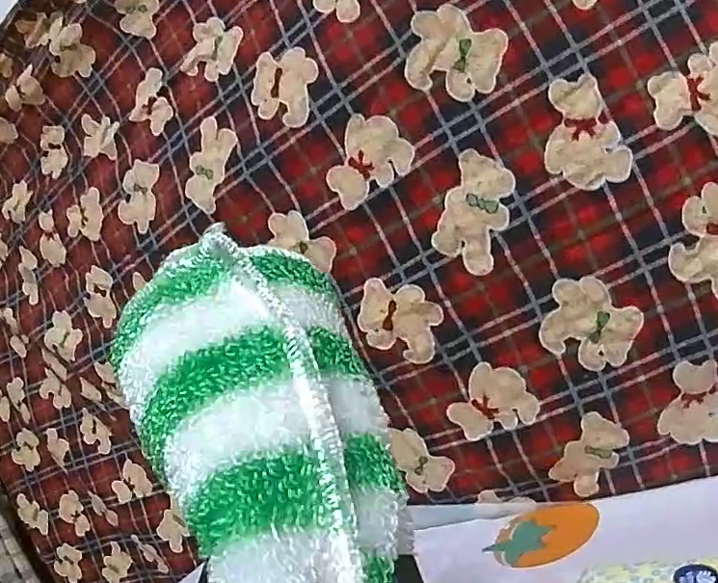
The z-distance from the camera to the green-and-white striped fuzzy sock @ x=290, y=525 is 9.4 cm.
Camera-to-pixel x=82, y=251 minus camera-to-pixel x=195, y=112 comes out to 12.0 cm.
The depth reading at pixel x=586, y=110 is 35.8 cm.
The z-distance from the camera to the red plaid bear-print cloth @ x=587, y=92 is 35.4 cm.
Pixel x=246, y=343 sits 12.0 cm from the camera.
